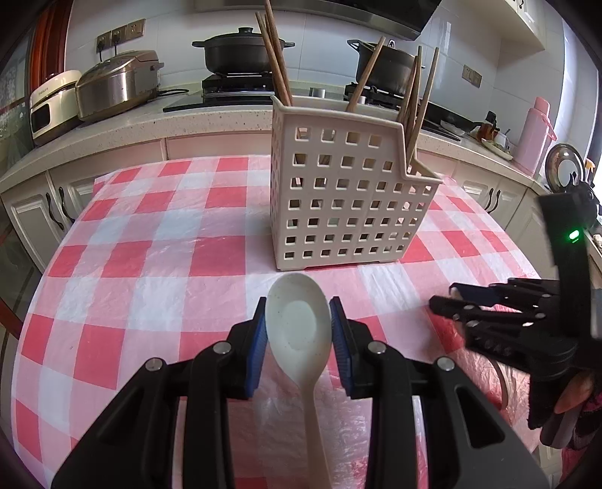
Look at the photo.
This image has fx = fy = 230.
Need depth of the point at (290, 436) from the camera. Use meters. About 0.117 m.
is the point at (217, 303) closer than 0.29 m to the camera Yes.
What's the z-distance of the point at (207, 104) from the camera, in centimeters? About 39.5 cm.
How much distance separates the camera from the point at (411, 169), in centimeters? About 21.4 cm.
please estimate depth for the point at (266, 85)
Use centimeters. About 51.5 cm.
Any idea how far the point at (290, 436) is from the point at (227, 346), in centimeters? About 10.0 cm.
